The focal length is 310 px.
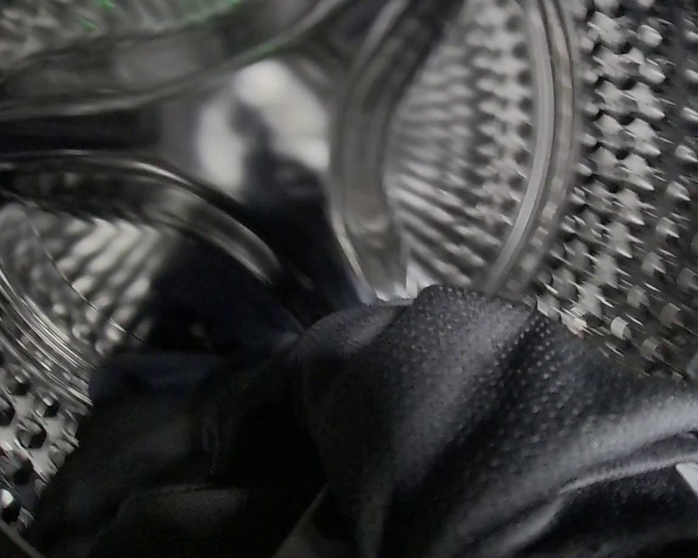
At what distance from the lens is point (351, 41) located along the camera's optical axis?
147 mm

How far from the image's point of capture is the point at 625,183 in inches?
7.09

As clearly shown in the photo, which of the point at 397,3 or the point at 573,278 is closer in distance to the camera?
the point at 397,3

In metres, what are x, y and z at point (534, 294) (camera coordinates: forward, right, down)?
(0.273, 0.179, 0.018)

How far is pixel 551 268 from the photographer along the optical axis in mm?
257

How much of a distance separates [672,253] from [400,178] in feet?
0.681

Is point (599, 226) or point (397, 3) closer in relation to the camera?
point (397, 3)

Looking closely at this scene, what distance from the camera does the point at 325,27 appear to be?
0.138 meters

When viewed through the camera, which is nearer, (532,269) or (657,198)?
(657,198)

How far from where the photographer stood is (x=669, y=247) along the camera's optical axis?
5.99 inches

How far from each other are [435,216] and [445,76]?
0.107 meters

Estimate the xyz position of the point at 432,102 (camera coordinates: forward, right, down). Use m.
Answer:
(0.191, 0.055, -0.122)

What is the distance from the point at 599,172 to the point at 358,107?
205mm

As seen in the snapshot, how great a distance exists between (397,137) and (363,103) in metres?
0.035

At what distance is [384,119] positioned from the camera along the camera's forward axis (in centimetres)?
18.0

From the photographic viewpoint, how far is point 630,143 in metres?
0.166

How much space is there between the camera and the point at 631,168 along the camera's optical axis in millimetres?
171

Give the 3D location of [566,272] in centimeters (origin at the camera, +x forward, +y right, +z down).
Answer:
(24.3, 19.6, -0.3)

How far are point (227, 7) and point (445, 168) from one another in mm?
181

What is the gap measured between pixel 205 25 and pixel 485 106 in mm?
203

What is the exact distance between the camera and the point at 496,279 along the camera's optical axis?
273mm
